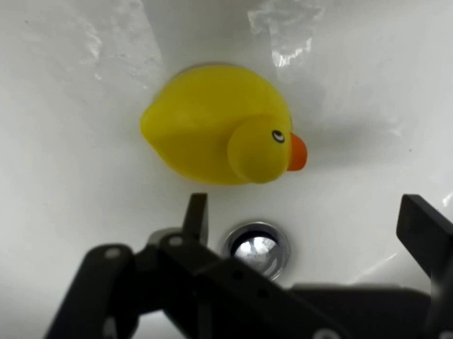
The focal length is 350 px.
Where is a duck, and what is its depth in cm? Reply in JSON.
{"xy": [216, 123], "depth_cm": 17.4}
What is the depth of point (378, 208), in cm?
23.7
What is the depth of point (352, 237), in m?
0.24
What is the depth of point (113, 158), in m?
0.20
